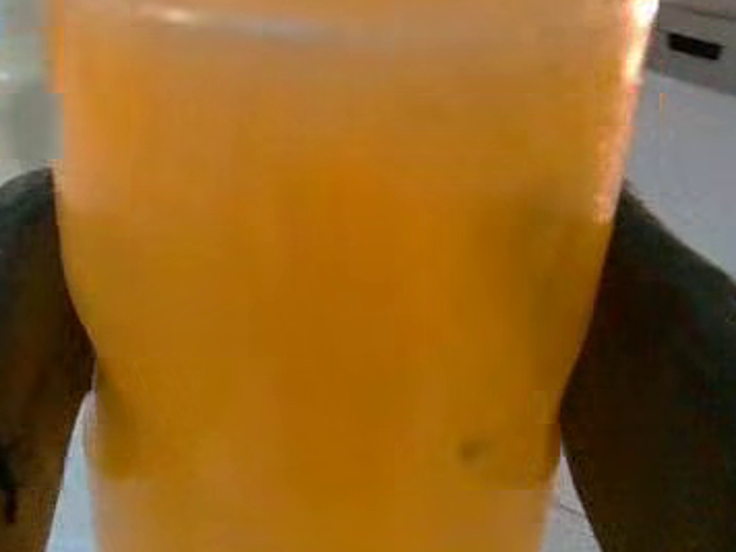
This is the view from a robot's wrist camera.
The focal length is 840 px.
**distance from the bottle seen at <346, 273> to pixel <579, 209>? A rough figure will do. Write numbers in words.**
Nineteen millimetres

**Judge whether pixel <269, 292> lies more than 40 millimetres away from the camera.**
Yes

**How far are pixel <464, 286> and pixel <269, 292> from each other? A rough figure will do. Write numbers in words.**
Fifteen millimetres

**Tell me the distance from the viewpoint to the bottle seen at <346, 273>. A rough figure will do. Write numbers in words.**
Sixty-two millimetres

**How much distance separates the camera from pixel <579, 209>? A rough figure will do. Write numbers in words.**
Sixty-seven millimetres

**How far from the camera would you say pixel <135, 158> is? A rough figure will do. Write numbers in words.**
Sixty-one millimetres

